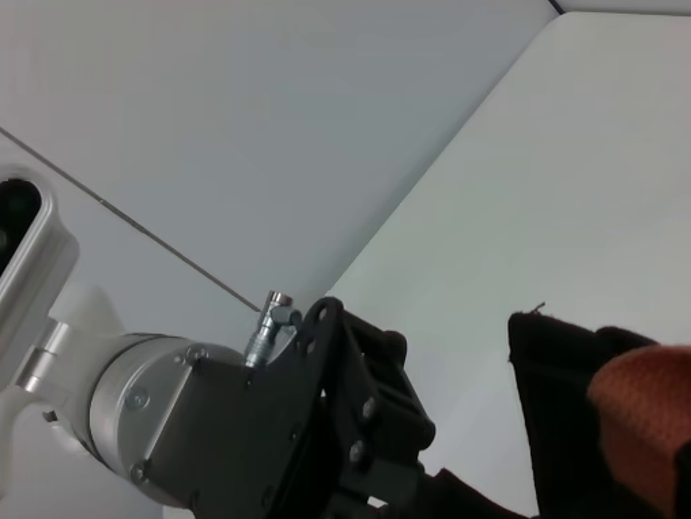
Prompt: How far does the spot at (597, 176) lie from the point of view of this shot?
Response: That's 58.9 cm.

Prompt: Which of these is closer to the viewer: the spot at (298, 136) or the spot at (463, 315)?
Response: Going with the spot at (463, 315).

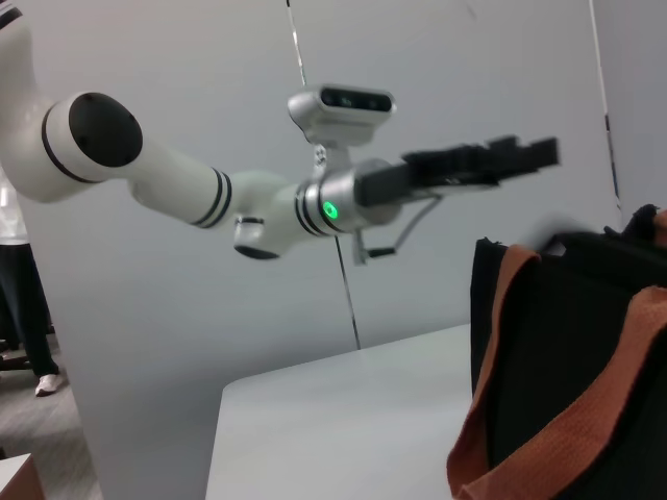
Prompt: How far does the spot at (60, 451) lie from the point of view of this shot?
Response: That's 234.2 cm.

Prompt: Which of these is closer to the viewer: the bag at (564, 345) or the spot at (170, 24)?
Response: Going with the bag at (564, 345).

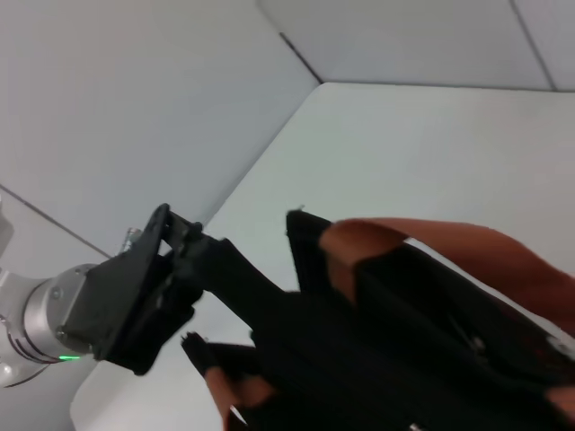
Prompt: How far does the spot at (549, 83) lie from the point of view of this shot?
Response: That's 51.9 cm.

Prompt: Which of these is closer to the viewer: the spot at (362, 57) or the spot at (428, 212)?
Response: Going with the spot at (428, 212).

